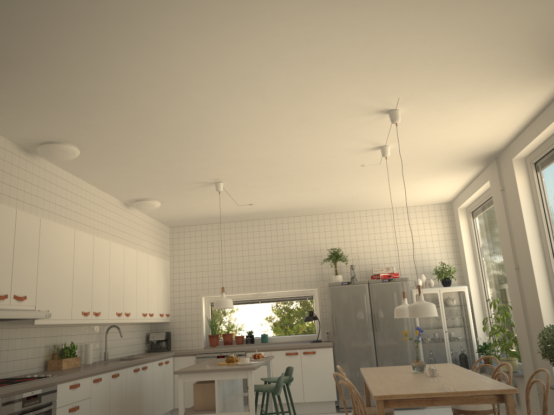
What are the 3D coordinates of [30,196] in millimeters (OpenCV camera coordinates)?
(-2206, -68, 4285)

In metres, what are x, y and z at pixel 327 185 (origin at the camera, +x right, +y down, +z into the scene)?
(0.64, -0.24, 6.06)

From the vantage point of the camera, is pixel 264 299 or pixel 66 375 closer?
pixel 66 375

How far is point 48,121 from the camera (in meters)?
3.77

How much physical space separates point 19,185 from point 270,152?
2274 millimetres

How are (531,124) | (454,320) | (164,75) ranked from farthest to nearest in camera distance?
(454,320) > (531,124) > (164,75)

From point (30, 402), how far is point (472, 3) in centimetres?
408

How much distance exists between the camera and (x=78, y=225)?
5.08m

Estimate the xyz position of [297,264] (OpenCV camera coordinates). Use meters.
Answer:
(0.33, 0.96, 7.58)

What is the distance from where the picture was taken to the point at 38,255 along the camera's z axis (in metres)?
4.31

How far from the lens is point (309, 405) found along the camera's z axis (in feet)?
21.7

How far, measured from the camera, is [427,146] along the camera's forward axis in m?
4.88

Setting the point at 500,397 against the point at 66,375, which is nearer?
the point at 500,397

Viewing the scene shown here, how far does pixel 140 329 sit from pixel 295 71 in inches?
210

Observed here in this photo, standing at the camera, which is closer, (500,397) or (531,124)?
(500,397)

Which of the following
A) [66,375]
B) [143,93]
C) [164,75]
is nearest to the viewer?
[164,75]

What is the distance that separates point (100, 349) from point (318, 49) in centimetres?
474

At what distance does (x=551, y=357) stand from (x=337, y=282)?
3.17 metres

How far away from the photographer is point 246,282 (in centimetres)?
761

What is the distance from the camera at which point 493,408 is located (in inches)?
153

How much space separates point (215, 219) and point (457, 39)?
204 inches

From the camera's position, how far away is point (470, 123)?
4360mm

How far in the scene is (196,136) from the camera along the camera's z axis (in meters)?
4.26
